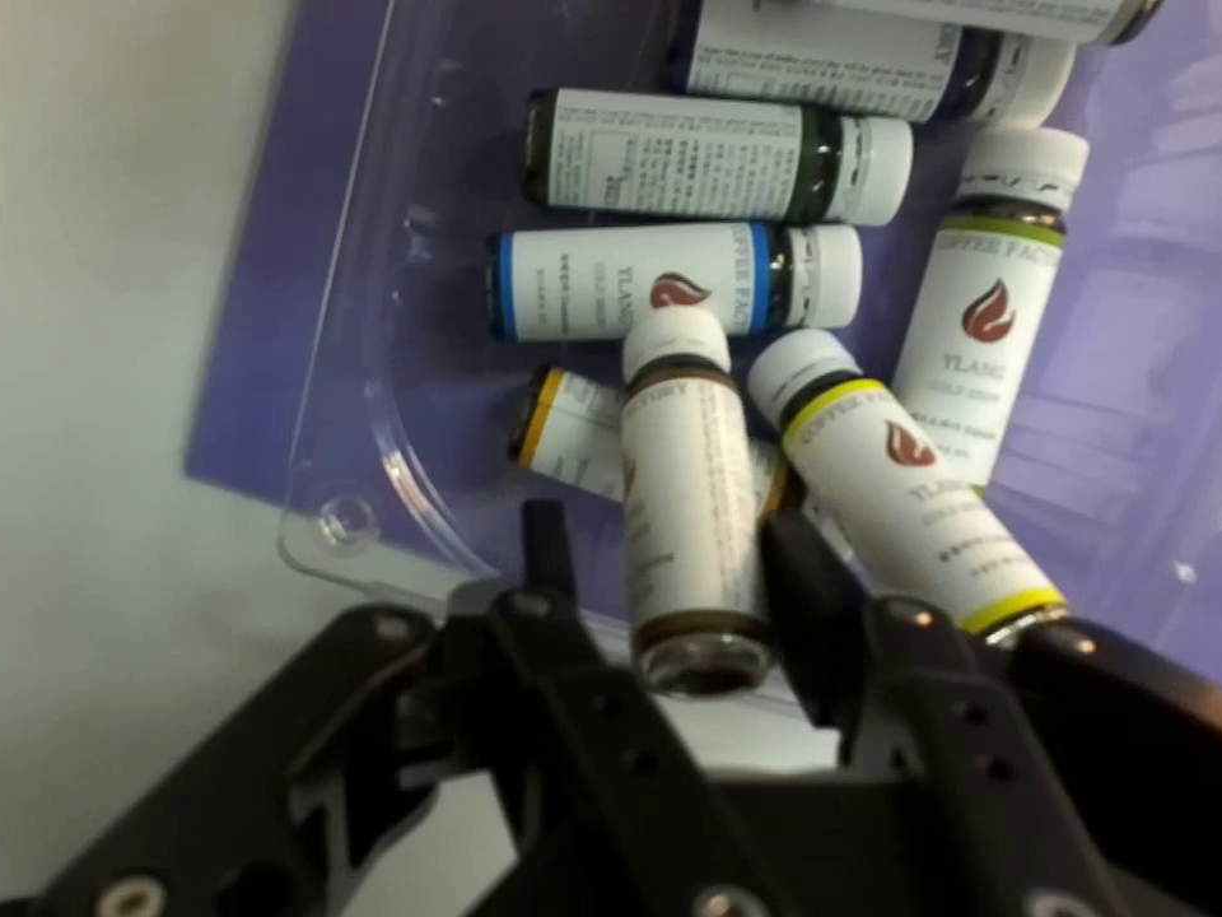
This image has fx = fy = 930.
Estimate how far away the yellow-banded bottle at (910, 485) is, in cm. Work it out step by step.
Physical span ~ 2.4 cm
Opposite edges: (846, 539), (945, 456)
Span in pixels = sqrt((945 - 846)**2 + (539 - 456)**2) = 129 px
Distance = focal length * physical span / span in pixels = 930 * 2.4 / 129 = 17.3 cm
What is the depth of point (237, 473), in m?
0.240
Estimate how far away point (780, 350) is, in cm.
20.0
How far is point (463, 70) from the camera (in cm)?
21.8
